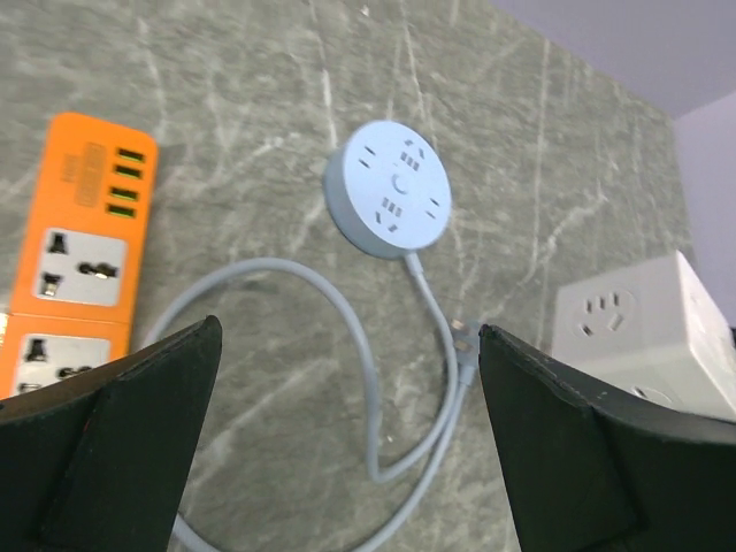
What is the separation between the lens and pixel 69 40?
25.5 cm

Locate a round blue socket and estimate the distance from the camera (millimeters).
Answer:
(389, 190), 329 millimeters

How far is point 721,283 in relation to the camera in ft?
2.199

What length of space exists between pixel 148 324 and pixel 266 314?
6.9cm

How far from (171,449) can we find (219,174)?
0.213 metres

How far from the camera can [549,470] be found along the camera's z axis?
0.093 m

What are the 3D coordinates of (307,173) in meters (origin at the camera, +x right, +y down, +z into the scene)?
(-0.043, -0.077, 0.327)

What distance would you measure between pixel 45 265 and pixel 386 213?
0.205 metres

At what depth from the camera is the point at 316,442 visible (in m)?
0.293

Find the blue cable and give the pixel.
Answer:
[345,316]

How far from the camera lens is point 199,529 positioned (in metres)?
0.246

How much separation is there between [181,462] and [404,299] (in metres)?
0.251

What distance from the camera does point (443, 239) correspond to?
390mm

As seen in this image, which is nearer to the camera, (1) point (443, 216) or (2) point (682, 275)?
(2) point (682, 275)

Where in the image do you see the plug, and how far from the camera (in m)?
(464, 339), 0.355 m

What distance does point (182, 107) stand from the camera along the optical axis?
0.284 metres

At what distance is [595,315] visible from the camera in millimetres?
205

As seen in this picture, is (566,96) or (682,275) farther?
(566,96)

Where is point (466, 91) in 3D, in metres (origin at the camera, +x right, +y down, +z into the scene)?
(0.100, -0.187, 0.448)

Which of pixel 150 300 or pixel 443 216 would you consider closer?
pixel 150 300
